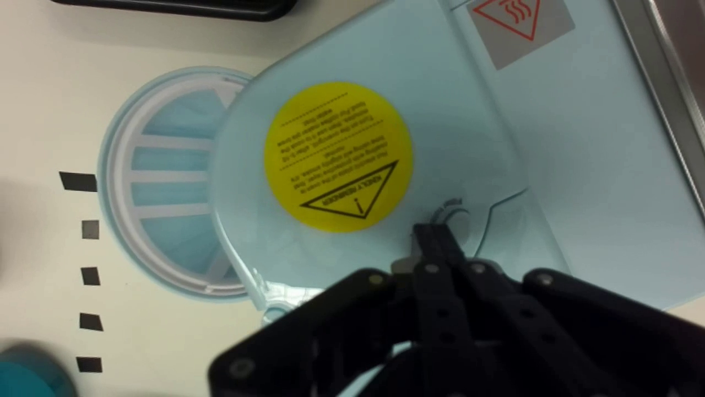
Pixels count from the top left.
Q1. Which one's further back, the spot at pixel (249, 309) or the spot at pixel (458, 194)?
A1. The spot at pixel (249, 309)

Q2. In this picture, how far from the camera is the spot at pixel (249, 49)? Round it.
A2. Roughly 0.37 m

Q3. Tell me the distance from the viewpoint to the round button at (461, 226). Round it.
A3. Roughly 0.17 m

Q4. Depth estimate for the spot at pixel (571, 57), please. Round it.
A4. Roughly 0.17 m

